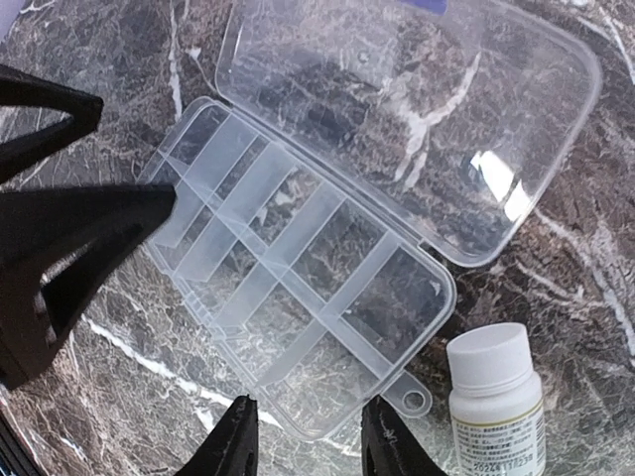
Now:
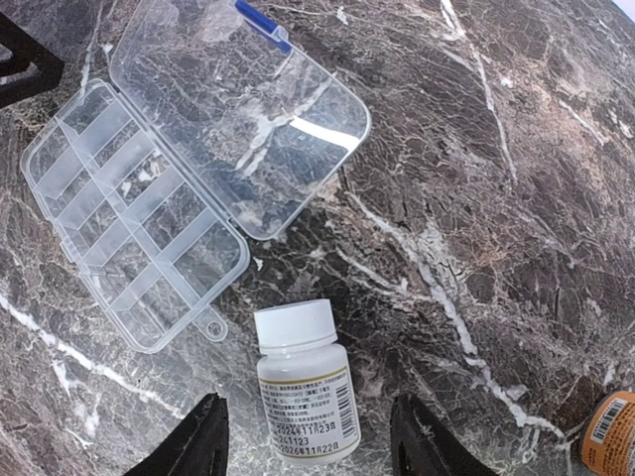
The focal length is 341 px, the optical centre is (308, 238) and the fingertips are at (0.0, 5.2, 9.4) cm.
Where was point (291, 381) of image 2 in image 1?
[496, 422]
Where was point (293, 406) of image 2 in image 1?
[496, 445]
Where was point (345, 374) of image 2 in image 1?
[541, 403]
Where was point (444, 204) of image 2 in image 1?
[611, 199]
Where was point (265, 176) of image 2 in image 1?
[430, 185]
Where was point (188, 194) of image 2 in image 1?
[342, 215]
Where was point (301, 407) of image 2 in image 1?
[504, 446]
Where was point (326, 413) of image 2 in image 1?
[527, 446]
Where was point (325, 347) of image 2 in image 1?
[527, 382]
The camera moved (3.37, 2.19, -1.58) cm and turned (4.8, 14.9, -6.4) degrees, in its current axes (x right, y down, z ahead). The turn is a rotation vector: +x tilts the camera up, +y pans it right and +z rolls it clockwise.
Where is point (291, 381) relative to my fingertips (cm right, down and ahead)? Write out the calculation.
In image 1: (496, 422)
Lens distortion: too large to triangulate
Depth by eye ≈ 10.5 cm
Right of the camera ≈ -0.6 cm
Down from the camera ≈ 4.7 cm
From the fingertips = (right, down, depth) − fingertips = (-0.6, 4.7, 10.5) − (0.0, 5.2, 9.4) = (-0.6, -0.5, 1.1) cm
Between the fingers? maybe
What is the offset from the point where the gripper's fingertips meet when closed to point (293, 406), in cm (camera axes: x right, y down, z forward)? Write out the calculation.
In image 1: (496, 445)
Lens distortion: too large to triangulate
Depth by eye ≈ 10.3 cm
Right of the camera ≈ -0.5 cm
Down from the camera ≈ 5.5 cm
From the fingertips = (right, down, depth) − fingertips = (-0.5, 5.5, 10.3) − (0.0, 5.2, 9.4) = (-0.5, 0.3, 0.9) cm
Between the fingers? maybe
